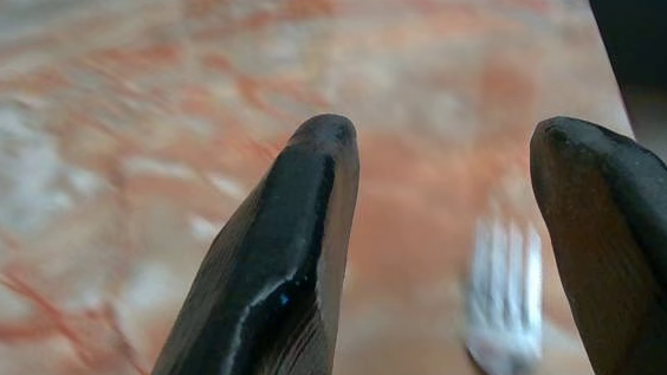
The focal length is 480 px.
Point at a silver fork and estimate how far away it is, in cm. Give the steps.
Location: (504, 341)
Edge pixels: (469, 329), (541, 331)
Size in the image = √((541 - 469)² + (331 - 329)²) = 72 px
Actual size ≈ 2.4 cm
Depth = focal length · actual size / size in the image = 480 · 2.4 / 72 = 16.0 cm
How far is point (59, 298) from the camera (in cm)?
17.9
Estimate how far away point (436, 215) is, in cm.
20.9
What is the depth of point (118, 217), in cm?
21.5
